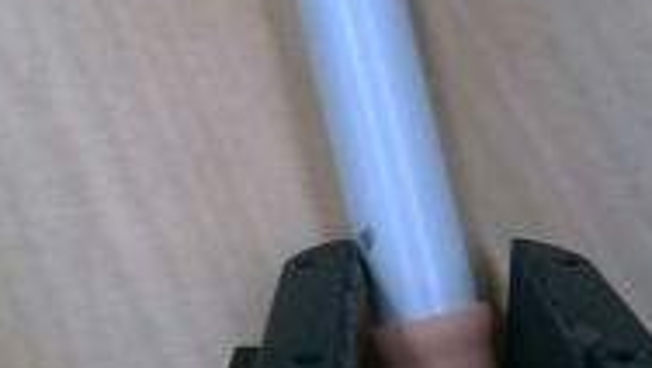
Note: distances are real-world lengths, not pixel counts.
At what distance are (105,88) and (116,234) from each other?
22 millimetres

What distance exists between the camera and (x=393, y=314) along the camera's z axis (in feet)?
0.286

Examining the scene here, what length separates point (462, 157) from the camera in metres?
0.115

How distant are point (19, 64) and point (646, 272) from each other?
0.101m

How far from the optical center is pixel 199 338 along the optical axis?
0.370 ft

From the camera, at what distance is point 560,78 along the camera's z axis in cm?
11.6

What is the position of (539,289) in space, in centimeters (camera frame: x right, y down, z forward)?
(2.3, 1.1, 8.0)

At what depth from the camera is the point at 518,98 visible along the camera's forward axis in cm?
11.6

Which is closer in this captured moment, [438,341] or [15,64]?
[438,341]

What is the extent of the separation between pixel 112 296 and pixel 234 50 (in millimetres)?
42

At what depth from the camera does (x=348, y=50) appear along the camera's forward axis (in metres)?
0.100

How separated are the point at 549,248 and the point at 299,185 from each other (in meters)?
0.042

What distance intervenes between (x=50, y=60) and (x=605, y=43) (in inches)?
3.35

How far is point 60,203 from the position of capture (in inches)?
4.58

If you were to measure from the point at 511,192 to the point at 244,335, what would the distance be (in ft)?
0.150

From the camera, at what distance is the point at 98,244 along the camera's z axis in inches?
4.54

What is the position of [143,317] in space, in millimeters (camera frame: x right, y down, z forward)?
(-27, 20, 114)

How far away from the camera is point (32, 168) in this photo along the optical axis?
4.62 inches

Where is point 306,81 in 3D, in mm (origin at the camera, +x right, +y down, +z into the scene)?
(-3, -15, 117)

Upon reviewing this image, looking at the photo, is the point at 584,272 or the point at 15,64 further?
the point at 15,64

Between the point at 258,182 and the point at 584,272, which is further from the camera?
the point at 258,182
